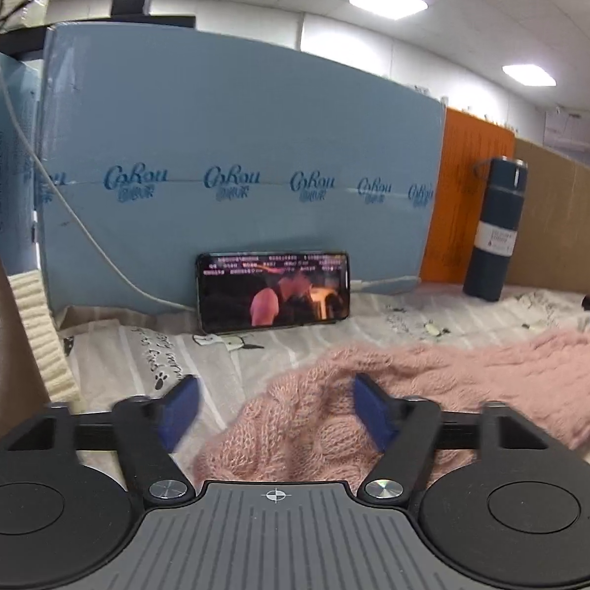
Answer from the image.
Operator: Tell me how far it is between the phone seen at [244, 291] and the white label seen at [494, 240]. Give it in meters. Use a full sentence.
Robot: A string stretched from the phone seen at [244, 291] to the white label seen at [494, 240] would measure 0.392m.
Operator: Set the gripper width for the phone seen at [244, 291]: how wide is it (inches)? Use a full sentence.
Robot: For the phone seen at [244, 291], the width is 2.9in.
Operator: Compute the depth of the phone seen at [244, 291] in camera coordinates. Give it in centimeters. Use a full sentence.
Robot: Looking through the camera, the phone seen at [244, 291] is about 34.6cm away.
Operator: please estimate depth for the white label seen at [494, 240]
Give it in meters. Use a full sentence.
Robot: In this image, the depth of the white label seen at [494, 240] is roughly 0.487m.
